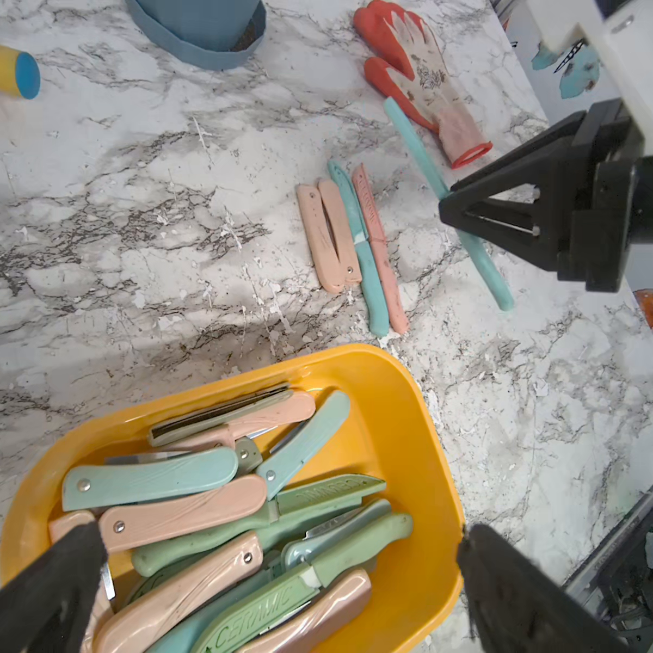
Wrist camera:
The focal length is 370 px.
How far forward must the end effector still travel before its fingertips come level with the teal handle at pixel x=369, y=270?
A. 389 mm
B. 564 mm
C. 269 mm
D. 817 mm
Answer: C.
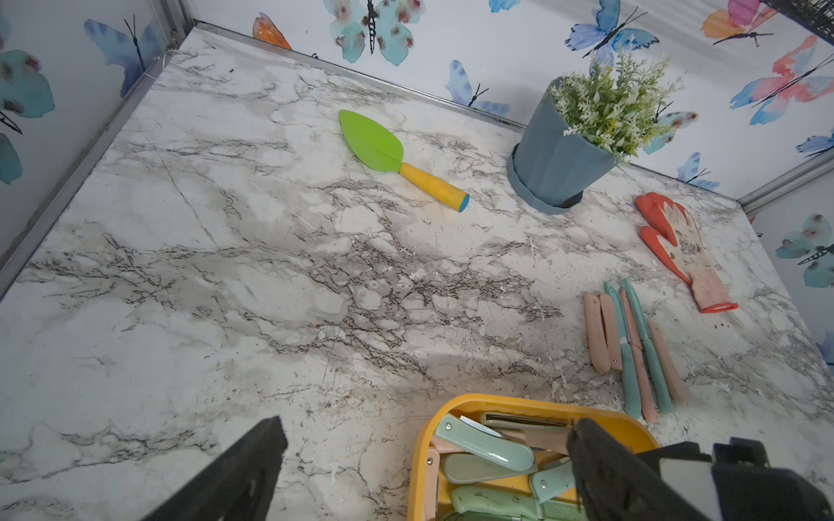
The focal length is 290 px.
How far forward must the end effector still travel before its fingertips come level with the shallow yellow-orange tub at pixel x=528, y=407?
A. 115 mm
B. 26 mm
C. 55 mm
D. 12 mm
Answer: A.
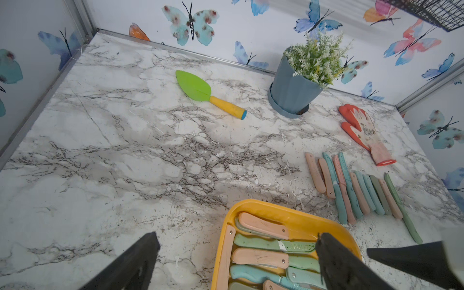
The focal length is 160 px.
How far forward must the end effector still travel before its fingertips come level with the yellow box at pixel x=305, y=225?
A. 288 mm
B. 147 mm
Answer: B.
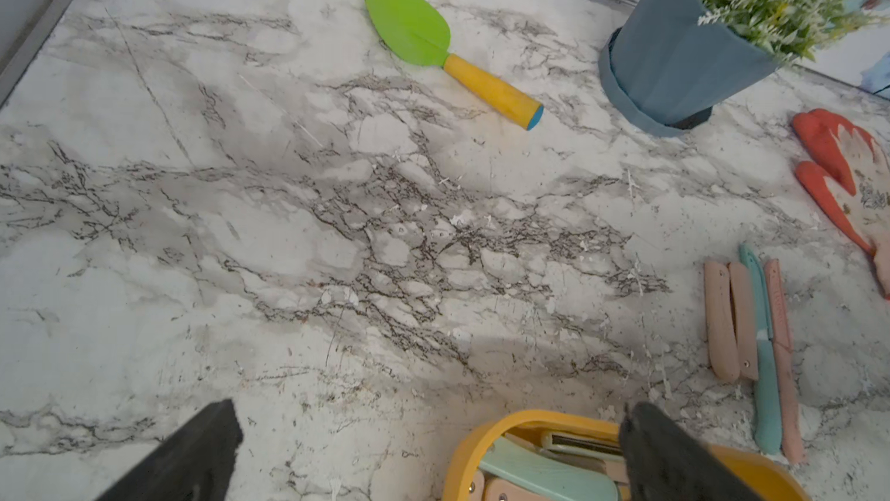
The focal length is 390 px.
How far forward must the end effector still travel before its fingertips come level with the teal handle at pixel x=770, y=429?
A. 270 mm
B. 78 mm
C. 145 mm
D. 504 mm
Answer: C.
